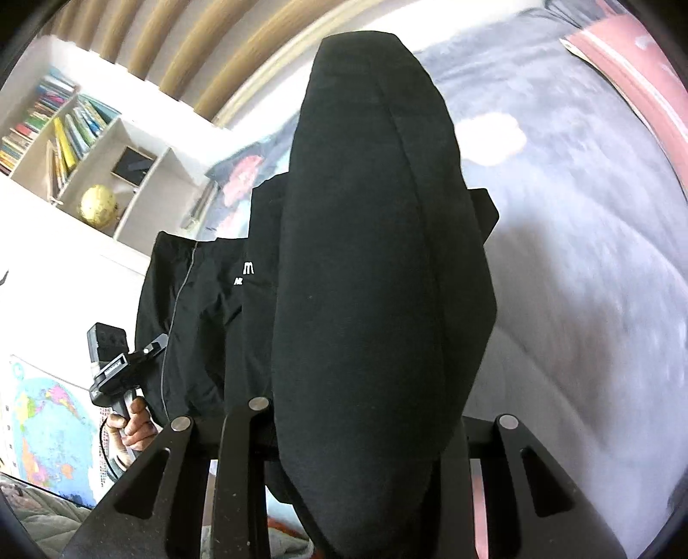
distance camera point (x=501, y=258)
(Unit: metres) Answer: 0.274 metres
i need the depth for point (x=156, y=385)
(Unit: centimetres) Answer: 24.8 centimetres
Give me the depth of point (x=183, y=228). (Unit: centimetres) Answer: 119.0 centimetres
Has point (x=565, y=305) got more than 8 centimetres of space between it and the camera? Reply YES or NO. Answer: YES
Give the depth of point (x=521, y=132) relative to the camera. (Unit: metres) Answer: 0.297 metres
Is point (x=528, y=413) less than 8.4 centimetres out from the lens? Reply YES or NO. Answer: NO
